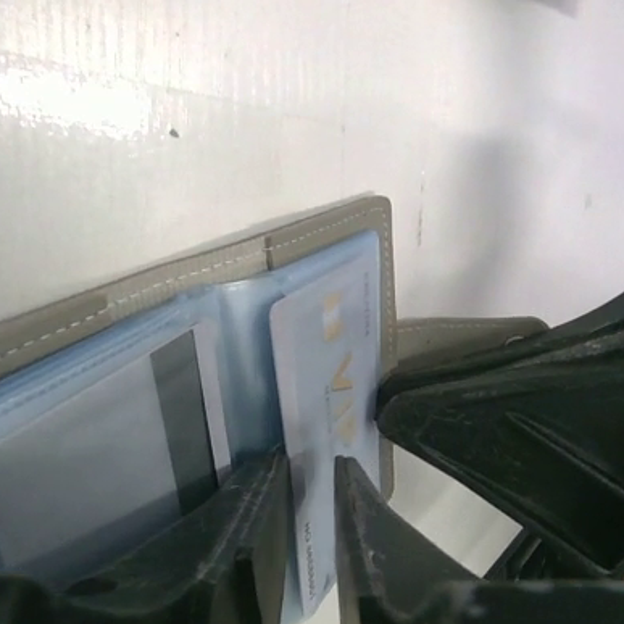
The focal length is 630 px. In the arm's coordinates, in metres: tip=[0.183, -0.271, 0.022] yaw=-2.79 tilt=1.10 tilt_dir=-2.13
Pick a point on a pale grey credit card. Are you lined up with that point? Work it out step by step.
Pale grey credit card: at (326, 331)
Going straight down, the gripper lands at: (259, 448)
Error right in the picture ≈ 0.016 m
Error up in the picture ≈ 0.027 m
Picture right, in the arm's axes = (cos(yaw), sin(yaw)) = (cos(-2.79), sin(-2.79)) = (-0.939, -0.344)
Picture up, in the arm's axes = (-sin(yaw), cos(yaw)) = (0.344, -0.939)
Move = error right * picture right + error up * picture up = 0.016 * (-0.939, -0.344) + 0.027 * (0.344, -0.939) = (-0.006, -0.031) m
Goal = tip + move = (0.183, -0.271) + (-0.006, -0.031) = (0.177, -0.302) m
Distance to move = sqrt((-0.006)^2 + (-0.031)^2) = 0.032 m
Lined up (within 0.02 m)? 0.032 >= 0.02, so no
